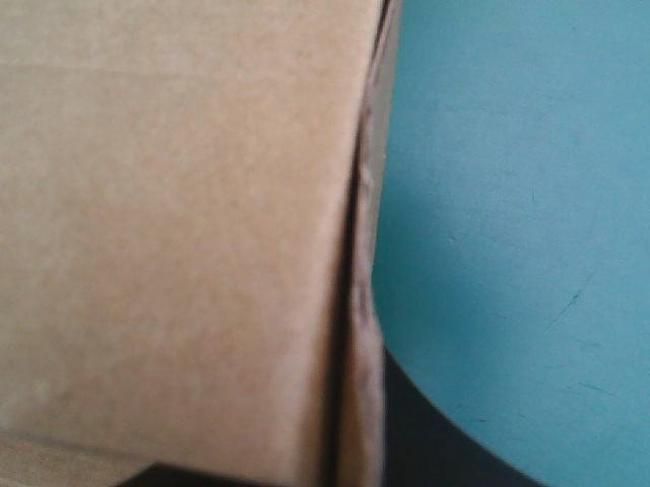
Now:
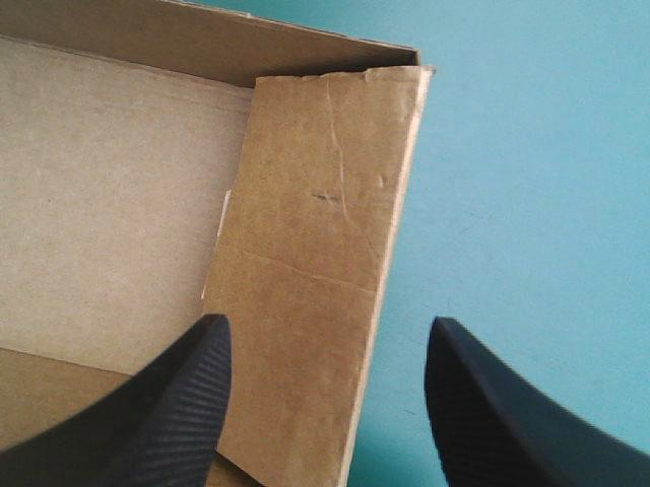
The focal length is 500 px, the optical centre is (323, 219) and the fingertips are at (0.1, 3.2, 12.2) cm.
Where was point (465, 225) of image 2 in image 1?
[543, 110]
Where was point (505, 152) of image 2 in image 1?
[581, 24]
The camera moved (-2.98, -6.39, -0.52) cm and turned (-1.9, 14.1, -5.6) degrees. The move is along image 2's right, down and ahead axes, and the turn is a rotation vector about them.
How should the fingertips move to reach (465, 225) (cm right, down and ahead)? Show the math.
In image 1: (543, 110)
Lens distortion: small
Corrected for the turn = (543, 110) rotated by (1.9, -14.1, 5.6) degrees = (419, 116)
Parallax in y = 116 - 225 = -109 px
Pixels from centre = 116 - 219 = -103 px
Depth = (focal length * move down - pixels from centre * move ahead) / parallax = (500 * (-6.39) - (-103) * (-0.52)) / (-109) = (-3195 - 53.56) / (-109) = -3248.56 / (-109) = 29.8 cm
Right of the camera = (x - centre x) * depth / focal length = (465 - 323) * 29.8 / 500 = 8.5 cm
Down from the camera = (y - centre y) * depth / focal length = (225 - 219) * 29.8 / 500 = 0.4 cm
From the fingertips = (right, down, depth) - fingertips = (8.5, 0.4, 29.8) - (0.1, 3.2, 12.2) = (8.4, -2.8, 17.6) cm
Between the fingers? no
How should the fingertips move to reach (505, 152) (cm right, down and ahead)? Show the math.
In image 1: (581, 24)
Lens distortion: small
Corrected for the turn = (581, 24) rotated by (1.9, -14.1, 5.6) degrees = (459, 42)
Parallax in y = 42 - 152 = -110 px
Pixels from centre = 42 - 219 = -177 px
Depth = (focal length * move down - pixels from centre * move ahead) / parallax = (500 * (-6.39) - (-177) * (-0.52)) / (-110) = (-3195 - 92.04) / (-110) = -3287.04 / (-110) = 29.9 cm
Right of the camera = (x - centre x) * depth / focal length = (505 - 323) * 29.9 / 500 = 10.9 cm
Down from the camera = (y - centre y) * depth / focal length = (152 - 219) * 29.9 / 500 = -4.0 cm
From the fingertips = (right, down, depth) - fingertips = (10.9, -4.0, 29.9) - (0.1, 3.2, 12.2) = (10.8, -7.2, 17.7) cm
Between the fingers? no
